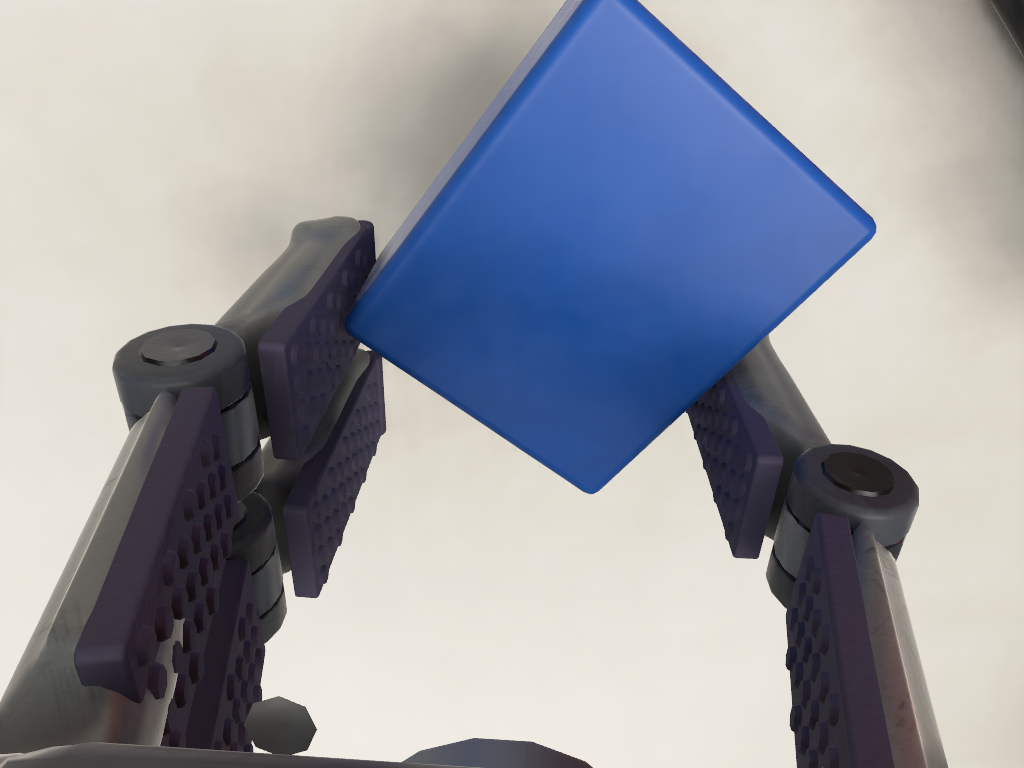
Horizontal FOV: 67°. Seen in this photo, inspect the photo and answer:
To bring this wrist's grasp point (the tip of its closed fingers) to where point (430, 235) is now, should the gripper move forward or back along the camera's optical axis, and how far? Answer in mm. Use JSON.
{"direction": "back", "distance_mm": 26}

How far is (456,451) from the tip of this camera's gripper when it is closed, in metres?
0.088

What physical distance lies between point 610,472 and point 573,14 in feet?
0.222

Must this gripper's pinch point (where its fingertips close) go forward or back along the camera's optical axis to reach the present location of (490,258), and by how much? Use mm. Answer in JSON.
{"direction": "back", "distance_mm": 25}

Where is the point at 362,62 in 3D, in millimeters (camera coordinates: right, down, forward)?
(-32, -69, 167)

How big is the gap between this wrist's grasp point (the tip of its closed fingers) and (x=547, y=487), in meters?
0.094

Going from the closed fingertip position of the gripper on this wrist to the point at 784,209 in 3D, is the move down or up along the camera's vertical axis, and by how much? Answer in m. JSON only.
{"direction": "up", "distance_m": 0.023}

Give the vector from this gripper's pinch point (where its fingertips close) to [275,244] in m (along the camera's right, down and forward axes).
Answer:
(-0.060, -0.034, 0.056)

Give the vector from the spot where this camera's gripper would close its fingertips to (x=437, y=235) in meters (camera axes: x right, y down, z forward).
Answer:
(-0.013, -0.021, -0.026)

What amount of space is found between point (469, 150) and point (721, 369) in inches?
1.90

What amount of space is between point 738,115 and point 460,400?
0.056m

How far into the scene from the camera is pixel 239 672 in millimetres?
90

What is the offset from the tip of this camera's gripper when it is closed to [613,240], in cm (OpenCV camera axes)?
(1.1, -2.0, -2.7)

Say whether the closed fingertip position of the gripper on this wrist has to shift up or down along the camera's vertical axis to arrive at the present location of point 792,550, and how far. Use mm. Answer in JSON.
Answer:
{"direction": "down", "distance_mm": 21}

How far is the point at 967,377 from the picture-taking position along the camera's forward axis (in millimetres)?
198

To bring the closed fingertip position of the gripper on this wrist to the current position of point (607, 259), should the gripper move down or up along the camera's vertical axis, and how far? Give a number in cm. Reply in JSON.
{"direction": "up", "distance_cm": 1.7}

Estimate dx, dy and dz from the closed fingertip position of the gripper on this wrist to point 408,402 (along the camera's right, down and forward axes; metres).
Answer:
(-0.031, 0.005, 0.077)

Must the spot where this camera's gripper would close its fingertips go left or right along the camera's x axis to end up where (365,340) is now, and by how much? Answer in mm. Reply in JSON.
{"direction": "left", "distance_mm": 25}

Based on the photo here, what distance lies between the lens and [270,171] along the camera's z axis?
18.0cm

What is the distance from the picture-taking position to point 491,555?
236mm
